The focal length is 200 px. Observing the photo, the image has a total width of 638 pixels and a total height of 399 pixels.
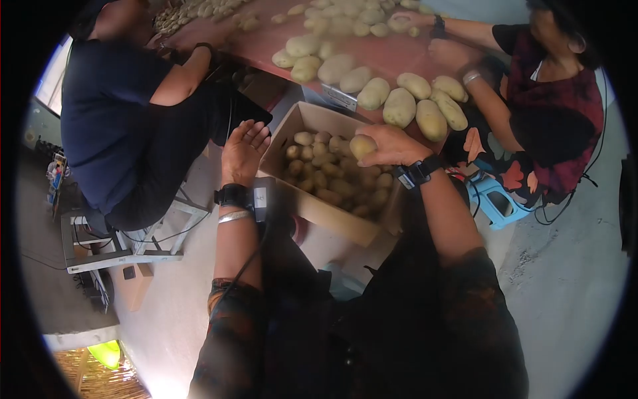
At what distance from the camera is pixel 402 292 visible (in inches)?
11.83

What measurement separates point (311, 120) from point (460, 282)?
0.66m

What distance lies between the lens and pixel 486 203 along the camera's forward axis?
2.225 feet

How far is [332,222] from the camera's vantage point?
2.122 ft

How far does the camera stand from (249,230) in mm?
292

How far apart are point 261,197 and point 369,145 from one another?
20.3cm

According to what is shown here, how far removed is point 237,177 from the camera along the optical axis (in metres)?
0.30

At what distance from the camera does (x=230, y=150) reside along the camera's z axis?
0.30m

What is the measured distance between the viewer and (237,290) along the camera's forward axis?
0.819 feet

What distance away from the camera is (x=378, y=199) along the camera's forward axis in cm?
60.5

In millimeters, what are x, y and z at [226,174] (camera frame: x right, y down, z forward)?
(-158, -51, 298)

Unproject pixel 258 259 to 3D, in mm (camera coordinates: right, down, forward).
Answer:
(-103, 83, 296)

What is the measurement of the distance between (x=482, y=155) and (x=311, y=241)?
667mm

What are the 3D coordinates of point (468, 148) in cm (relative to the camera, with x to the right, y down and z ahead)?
(37.4, -15.0, 41.9)

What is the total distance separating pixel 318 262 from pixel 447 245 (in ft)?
1.93

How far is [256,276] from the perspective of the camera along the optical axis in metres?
0.29

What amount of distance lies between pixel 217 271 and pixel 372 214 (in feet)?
1.67
